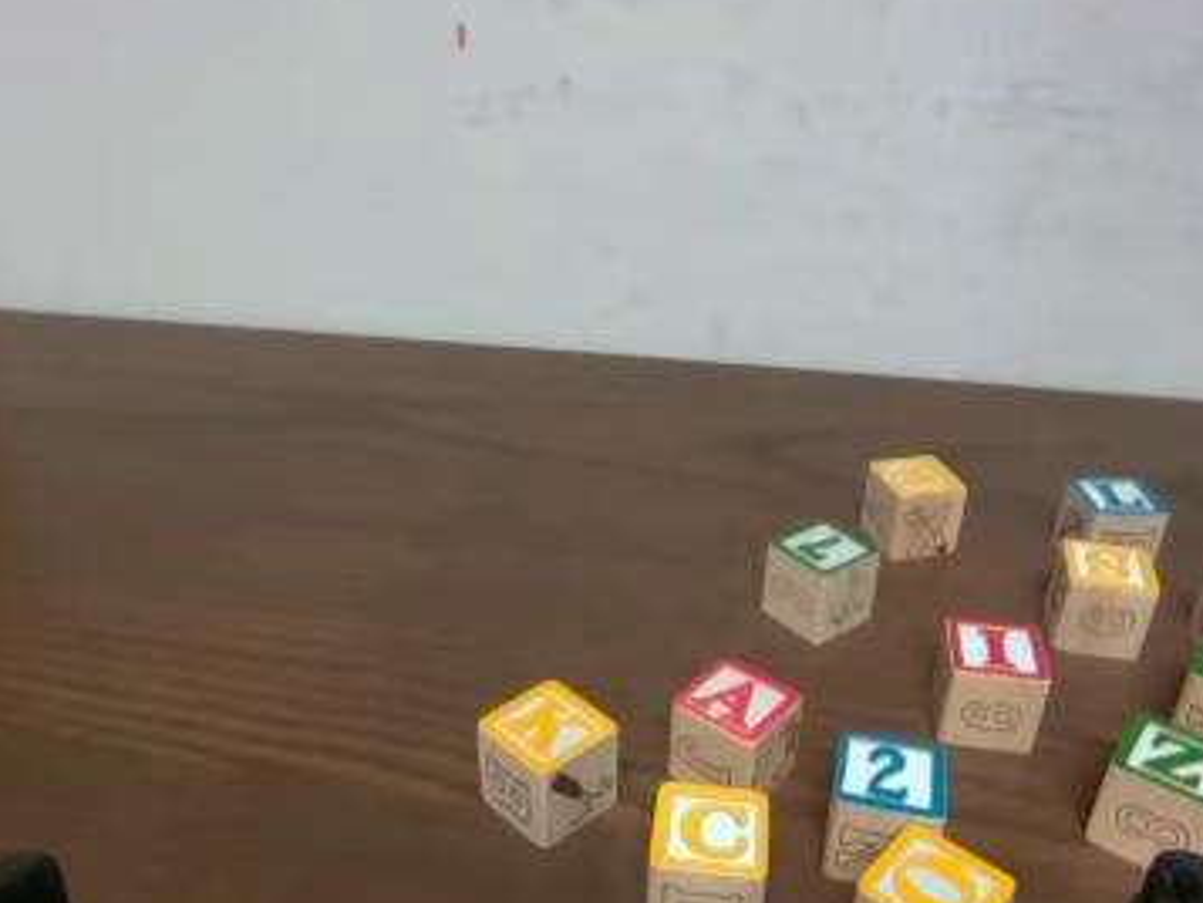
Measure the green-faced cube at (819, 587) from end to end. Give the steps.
Physical size ≈ 4.3 cm
Edge pixels: (814, 642), (825, 524)
Size in pixels = sqrt((825 - 814)^2 + (642 - 524)^2) = 119 px
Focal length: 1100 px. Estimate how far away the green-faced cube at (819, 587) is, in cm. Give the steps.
Distance from the camera = focal length * physical size / size in pixels = 1100 * 4.3 / 119 = 39.7 cm
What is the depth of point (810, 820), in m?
0.325
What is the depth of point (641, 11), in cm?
53.6
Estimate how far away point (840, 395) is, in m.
0.582
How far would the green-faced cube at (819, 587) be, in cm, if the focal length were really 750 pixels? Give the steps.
Distance from the camera = focal length * physical size / size in pixels = 750 * 4.3 / 119 = 27.1 cm
